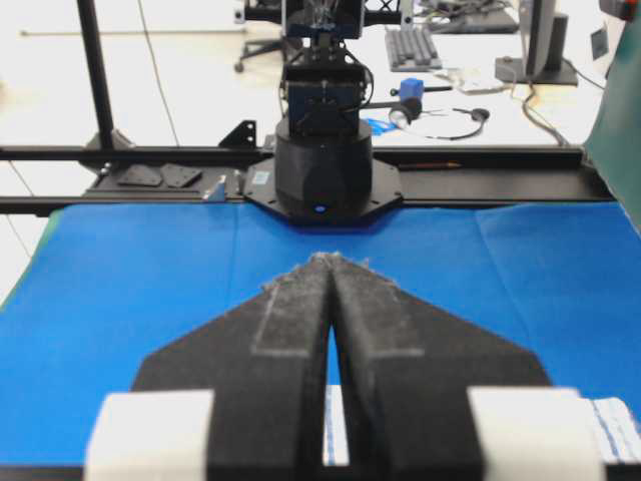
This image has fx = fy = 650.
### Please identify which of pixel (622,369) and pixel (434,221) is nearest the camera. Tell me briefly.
Comparing pixel (622,369) and pixel (434,221), the smaller distance from the camera belongs to pixel (622,369).

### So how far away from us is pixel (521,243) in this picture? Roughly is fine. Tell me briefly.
Looking through the camera, pixel (521,243) is about 0.72 m away.

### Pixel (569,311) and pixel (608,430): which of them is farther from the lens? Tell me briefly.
Given pixel (569,311) and pixel (608,430), the farther one from the lens is pixel (569,311).

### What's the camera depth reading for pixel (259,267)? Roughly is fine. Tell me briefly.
The depth of pixel (259,267) is 0.68 m.

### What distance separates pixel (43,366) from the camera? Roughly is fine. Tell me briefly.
The range from the camera to pixel (43,366) is 0.56 m.

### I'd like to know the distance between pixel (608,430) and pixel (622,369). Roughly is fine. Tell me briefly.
Pixel (622,369) lies at a distance from pixel (608,430) of about 0.11 m.

